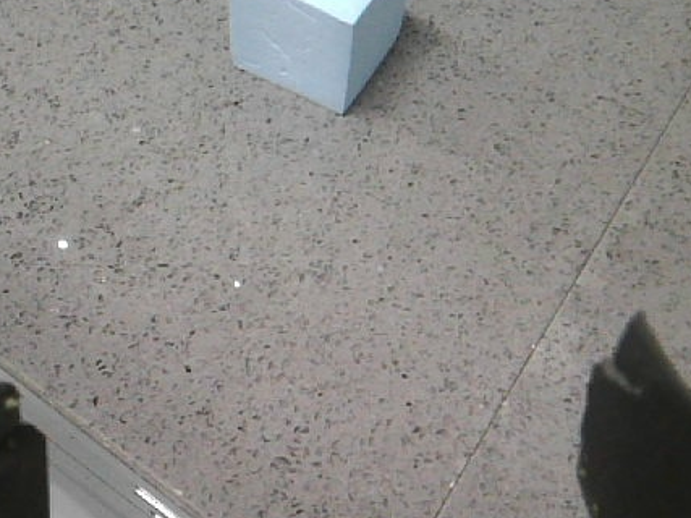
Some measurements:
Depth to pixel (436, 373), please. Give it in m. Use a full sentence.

In camera coordinates, pixel (436, 373) has a depth of 0.307m.

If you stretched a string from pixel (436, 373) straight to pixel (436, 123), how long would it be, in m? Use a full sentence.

The estimated distance from pixel (436, 123) to pixel (436, 373) is 0.118m.

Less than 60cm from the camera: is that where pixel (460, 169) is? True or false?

True.

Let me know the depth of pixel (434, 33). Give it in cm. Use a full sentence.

The estimated depth of pixel (434, 33) from the camera is 38.8cm.

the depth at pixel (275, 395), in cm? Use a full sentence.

Along the camera's viewing axis, pixel (275, 395) is 29.7cm out.

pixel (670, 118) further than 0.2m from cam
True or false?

True.

